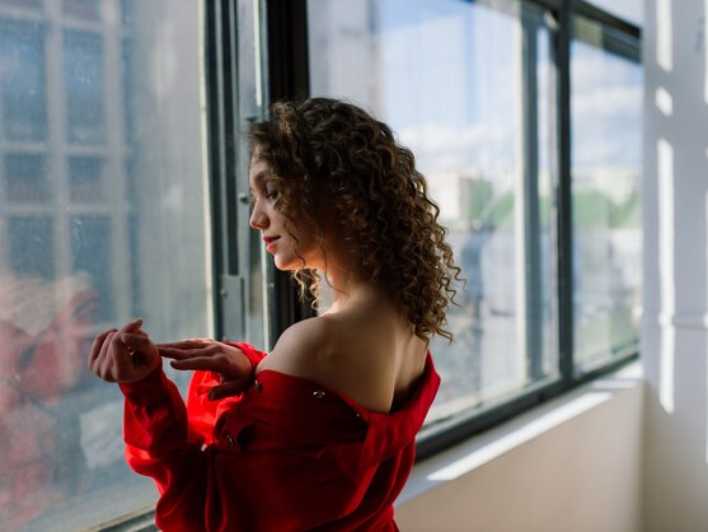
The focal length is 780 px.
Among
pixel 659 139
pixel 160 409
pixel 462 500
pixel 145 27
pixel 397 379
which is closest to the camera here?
pixel 160 409

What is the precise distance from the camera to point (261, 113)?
5.58 ft

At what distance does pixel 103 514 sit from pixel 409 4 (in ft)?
5.36

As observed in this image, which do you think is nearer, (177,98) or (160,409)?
(160,409)

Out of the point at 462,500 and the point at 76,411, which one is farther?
the point at 462,500

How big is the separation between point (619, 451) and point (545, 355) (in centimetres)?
45

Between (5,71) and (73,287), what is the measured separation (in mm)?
380

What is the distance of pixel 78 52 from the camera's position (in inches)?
54.3

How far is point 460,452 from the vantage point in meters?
2.37

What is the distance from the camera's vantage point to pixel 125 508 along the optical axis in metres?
1.51

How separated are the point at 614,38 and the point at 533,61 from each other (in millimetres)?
941

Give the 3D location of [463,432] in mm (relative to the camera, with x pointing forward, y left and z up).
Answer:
(2478, -346, -526)

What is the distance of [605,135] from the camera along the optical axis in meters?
3.72

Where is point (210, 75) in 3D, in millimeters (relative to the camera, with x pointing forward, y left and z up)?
(1640, 302, 400)

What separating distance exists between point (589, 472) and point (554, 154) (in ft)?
4.03

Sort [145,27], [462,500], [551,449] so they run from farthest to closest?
[551,449] → [462,500] → [145,27]

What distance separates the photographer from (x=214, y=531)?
40.7 inches

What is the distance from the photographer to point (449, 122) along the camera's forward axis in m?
2.53

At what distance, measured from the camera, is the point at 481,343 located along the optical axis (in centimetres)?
275

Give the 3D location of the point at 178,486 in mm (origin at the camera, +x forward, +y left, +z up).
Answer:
(1025, 231, -290)

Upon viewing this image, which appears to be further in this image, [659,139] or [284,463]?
[659,139]

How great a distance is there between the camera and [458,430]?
8.05 ft

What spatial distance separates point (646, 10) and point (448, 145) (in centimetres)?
122
